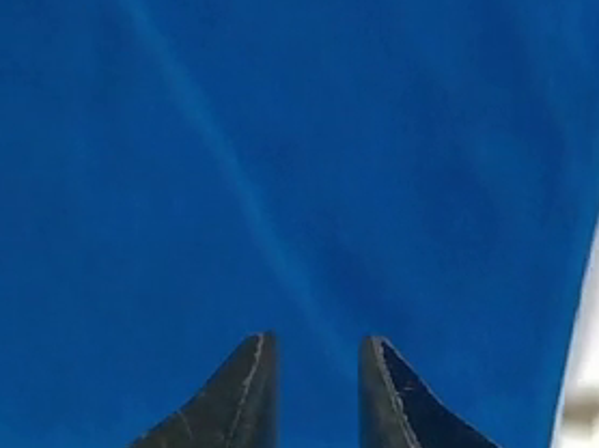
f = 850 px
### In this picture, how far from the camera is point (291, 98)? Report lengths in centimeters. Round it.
Point (291, 98) has a depth from the camera of 25 centimeters.

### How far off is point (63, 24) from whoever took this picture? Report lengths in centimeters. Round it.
Point (63, 24) is at a depth of 27 centimeters.

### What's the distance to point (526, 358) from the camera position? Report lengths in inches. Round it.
Point (526, 358) appears at a camera distance of 10 inches.

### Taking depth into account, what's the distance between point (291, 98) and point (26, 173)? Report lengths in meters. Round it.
The Euclidean distance from point (291, 98) to point (26, 173) measures 0.10 meters.

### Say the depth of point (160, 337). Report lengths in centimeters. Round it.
The distance from the camera to point (160, 337) is 29 centimeters.

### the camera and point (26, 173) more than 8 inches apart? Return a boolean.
true

